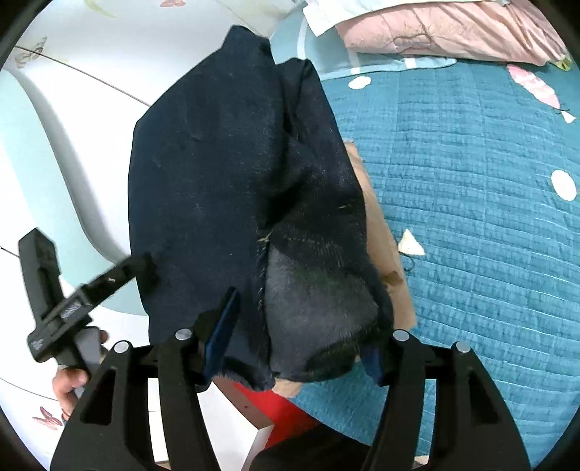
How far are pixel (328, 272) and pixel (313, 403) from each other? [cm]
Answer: 21.8 cm
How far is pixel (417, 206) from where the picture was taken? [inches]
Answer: 7.9 in
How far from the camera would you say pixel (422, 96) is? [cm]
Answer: 21.4 cm
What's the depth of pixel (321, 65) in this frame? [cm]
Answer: 30.9 cm
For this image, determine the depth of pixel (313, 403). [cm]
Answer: 21.0 cm
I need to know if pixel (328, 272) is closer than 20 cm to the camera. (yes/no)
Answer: Yes
